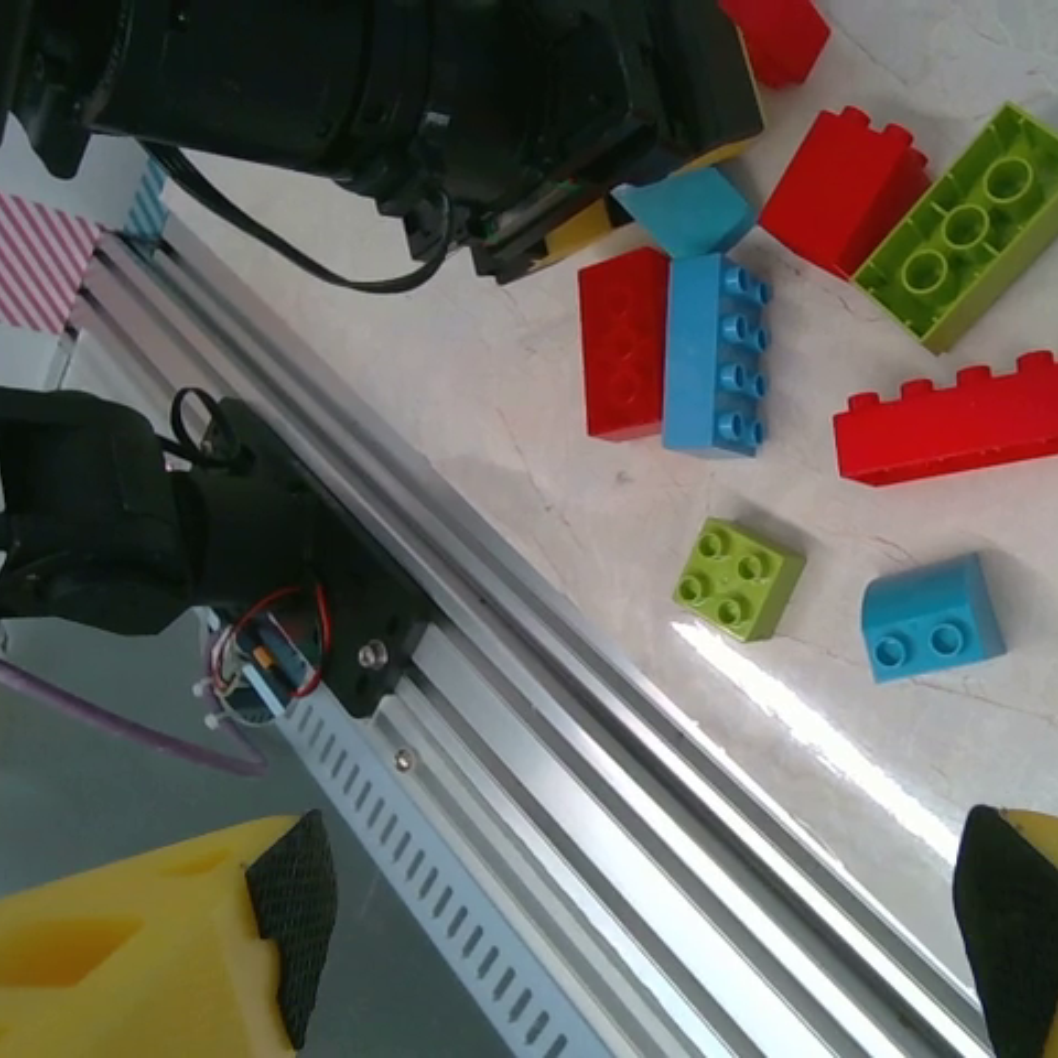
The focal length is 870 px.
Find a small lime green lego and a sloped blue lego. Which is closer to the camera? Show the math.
Small lime green lego: at (739, 578), depth ~ 27.9 cm
Sloped blue lego: at (931, 618), depth ~ 23.8 cm
Depths: 23.8 < 27.9
Closer to the camera: sloped blue lego
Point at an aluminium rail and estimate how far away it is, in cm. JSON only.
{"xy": [596, 750], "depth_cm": 33.5}
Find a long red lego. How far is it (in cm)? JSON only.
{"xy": [959, 419], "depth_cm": 23.5}
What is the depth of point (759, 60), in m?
0.287
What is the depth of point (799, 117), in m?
0.300
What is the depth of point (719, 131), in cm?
24.3
